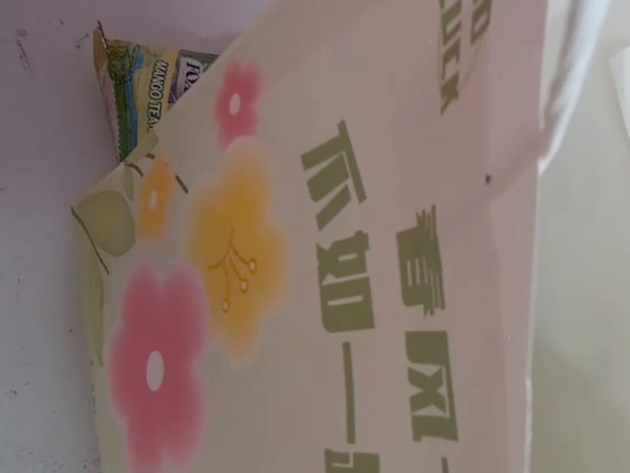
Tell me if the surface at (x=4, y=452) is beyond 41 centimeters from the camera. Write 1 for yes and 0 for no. 0
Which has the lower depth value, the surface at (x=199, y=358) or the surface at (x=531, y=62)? the surface at (x=531, y=62)
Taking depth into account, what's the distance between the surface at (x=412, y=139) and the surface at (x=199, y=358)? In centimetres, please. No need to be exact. 11 centimeters
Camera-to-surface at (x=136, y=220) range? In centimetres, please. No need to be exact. 25 centimeters
